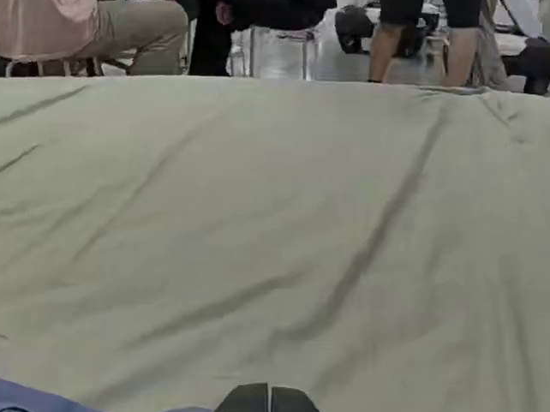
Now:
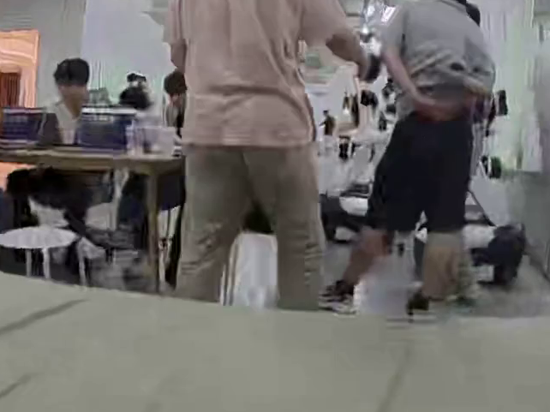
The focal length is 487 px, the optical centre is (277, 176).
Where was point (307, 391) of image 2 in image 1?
[337, 142]
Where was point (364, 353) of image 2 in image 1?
[395, 113]
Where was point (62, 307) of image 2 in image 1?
[72, 93]
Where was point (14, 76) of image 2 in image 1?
out of view
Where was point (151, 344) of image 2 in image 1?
[166, 112]
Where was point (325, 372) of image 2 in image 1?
[356, 127]
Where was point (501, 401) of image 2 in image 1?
[548, 160]
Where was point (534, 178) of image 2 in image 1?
out of view
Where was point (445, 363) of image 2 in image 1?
[485, 125]
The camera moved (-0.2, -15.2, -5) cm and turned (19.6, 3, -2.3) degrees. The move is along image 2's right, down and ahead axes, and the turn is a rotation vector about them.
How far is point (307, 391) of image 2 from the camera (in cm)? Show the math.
In image 1: (337, 142)
Lens distortion: too large to triangulate
Depth by eye ≈ 73.5 cm
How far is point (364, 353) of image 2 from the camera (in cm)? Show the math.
In image 1: (395, 113)
Lens distortion: too large to triangulate
Depth by eye ≈ 88.9 cm
